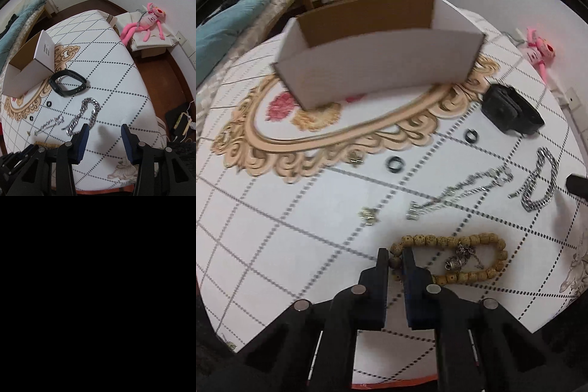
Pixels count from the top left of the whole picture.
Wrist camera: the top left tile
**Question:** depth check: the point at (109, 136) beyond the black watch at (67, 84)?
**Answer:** No

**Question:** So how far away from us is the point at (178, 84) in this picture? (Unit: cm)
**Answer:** Estimated at 50.4 cm.

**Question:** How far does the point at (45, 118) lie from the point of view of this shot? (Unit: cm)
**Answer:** It's about 17.9 cm away.

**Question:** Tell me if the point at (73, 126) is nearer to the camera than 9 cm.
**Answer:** No

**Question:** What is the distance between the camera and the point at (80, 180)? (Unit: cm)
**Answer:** 13.5 cm from the camera.

